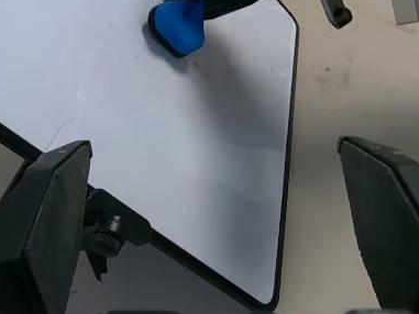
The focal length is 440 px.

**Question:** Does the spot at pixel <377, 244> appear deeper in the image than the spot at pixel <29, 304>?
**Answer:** yes

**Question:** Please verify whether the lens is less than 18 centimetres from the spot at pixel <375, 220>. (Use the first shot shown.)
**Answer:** yes

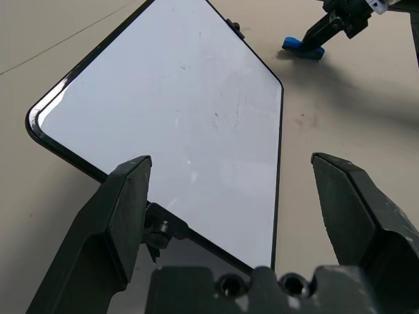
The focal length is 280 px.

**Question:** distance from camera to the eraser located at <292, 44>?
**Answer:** Roughly 32.1 centimetres.

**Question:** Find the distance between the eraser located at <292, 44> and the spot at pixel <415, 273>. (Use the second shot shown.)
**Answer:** It's about 30.4 centimetres.

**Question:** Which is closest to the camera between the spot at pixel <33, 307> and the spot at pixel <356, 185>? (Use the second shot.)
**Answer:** Should be the spot at pixel <33, 307>.

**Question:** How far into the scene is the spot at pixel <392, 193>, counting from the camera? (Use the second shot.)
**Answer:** Somewhere near 20.3 centimetres.

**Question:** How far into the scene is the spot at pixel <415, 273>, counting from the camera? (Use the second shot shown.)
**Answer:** Roughly 6.5 centimetres from the viewpoint.

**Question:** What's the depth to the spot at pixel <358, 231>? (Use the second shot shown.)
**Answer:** Roughly 8.2 centimetres from the viewpoint.

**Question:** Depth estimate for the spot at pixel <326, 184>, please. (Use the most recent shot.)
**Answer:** Somewhere near 10.6 centimetres.

